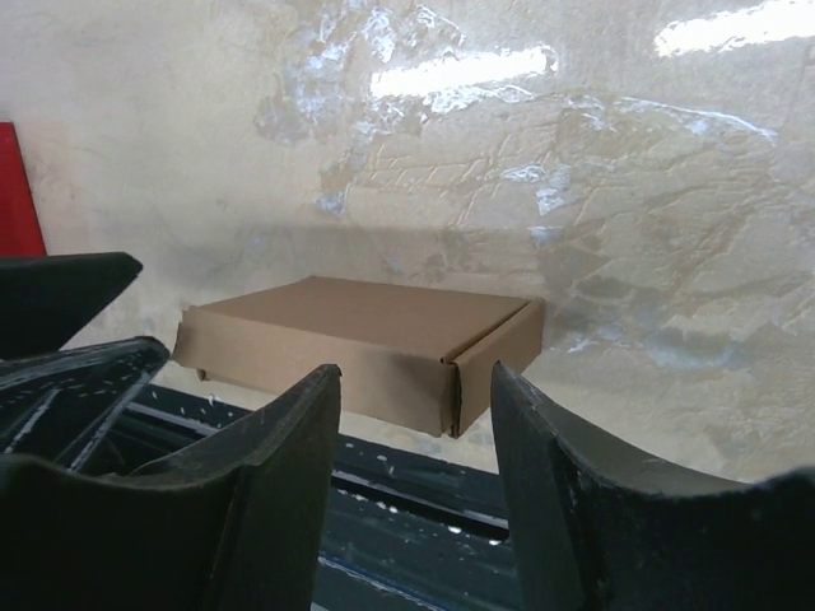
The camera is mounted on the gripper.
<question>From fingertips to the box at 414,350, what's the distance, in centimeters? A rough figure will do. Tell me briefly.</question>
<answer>About 1 cm straight-line.</answer>
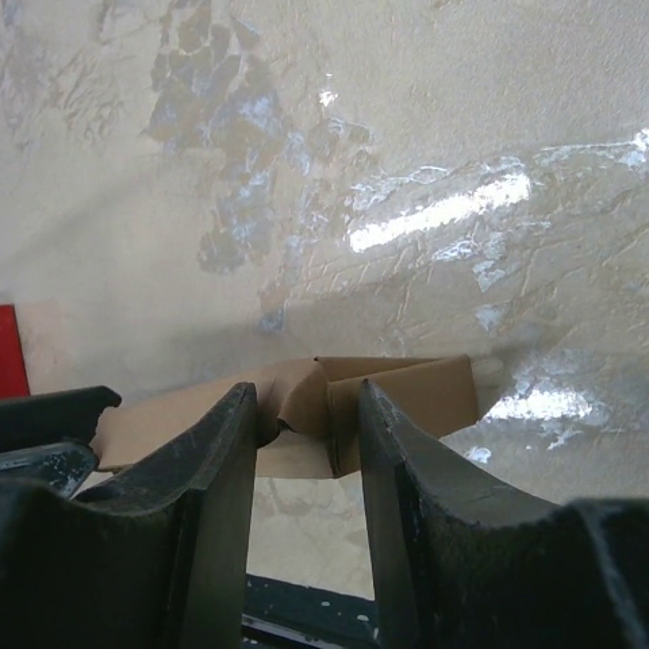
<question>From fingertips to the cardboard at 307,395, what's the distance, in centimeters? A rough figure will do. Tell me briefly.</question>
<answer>About 1 cm straight-line.</answer>
